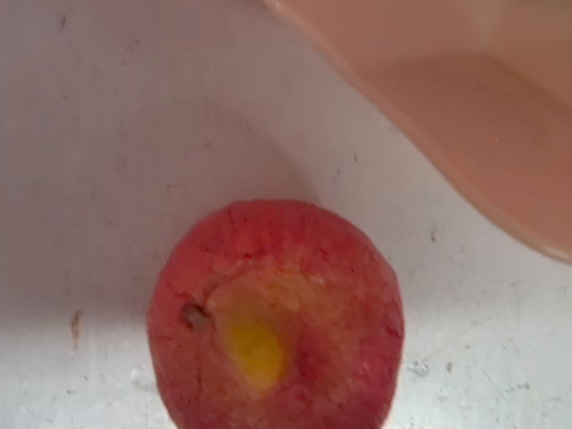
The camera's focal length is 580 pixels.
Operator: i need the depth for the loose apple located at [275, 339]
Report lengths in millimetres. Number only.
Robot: 111
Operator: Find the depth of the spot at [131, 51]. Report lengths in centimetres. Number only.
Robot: 14.1
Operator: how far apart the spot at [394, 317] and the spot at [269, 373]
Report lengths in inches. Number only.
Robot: 1.1
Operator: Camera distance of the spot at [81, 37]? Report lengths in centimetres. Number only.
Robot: 13.9
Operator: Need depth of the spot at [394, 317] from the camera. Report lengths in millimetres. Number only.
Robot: 116
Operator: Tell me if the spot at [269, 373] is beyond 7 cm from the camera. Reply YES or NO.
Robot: YES
